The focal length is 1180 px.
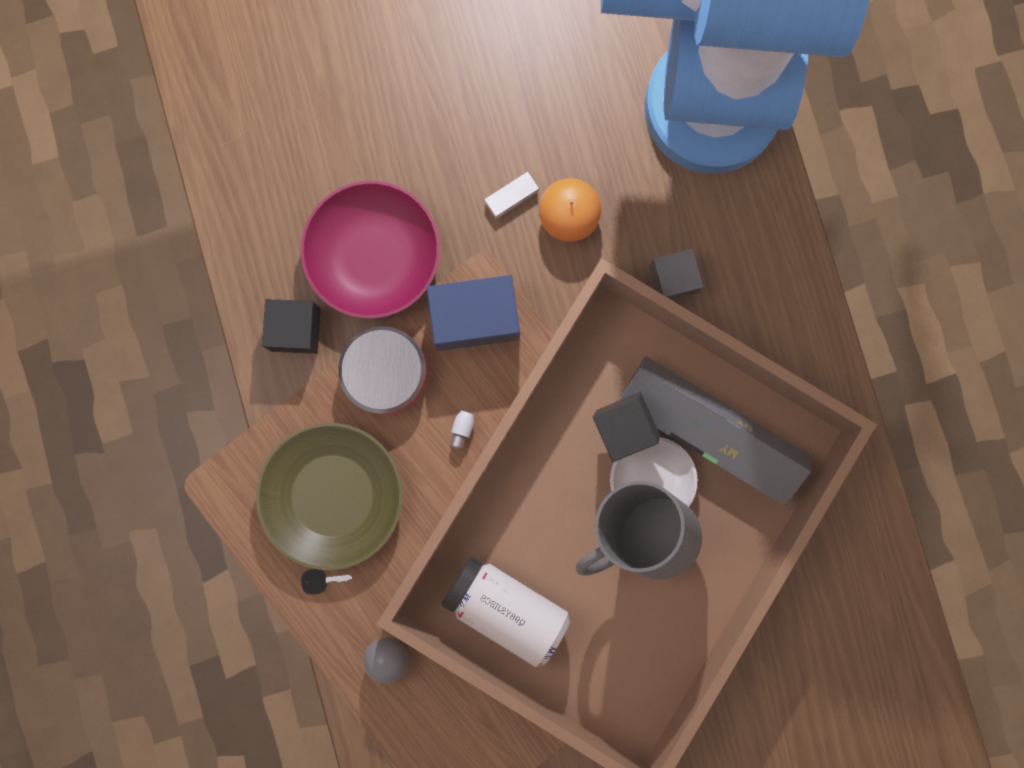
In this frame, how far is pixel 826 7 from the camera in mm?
853

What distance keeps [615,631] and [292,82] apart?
0.64 metres

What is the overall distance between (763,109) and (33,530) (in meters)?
1.58

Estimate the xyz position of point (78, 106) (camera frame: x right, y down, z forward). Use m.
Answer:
(-0.793, -0.507, 2.166)

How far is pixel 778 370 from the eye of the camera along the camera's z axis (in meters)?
1.11

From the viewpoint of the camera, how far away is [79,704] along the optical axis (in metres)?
2.08

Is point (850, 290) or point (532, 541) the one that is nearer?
point (532, 541)

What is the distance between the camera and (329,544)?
1.16m

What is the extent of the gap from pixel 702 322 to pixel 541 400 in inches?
7.06

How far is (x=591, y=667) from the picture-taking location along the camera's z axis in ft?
3.79

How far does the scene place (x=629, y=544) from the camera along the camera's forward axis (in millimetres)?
1138

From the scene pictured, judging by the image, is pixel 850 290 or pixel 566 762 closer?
pixel 566 762

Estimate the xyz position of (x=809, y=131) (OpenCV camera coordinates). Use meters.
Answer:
(0.543, -0.461, 2.162)

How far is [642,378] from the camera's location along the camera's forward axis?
1.13 m

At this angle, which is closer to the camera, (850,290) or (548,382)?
(548,382)

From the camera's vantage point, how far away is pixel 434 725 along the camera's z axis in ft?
3.79

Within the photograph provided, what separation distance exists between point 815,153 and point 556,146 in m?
1.10

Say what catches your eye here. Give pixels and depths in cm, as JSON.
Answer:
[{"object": "cube", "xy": [626, 427], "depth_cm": 109.4}, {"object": "ball", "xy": [385, 660], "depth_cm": 111.8}]
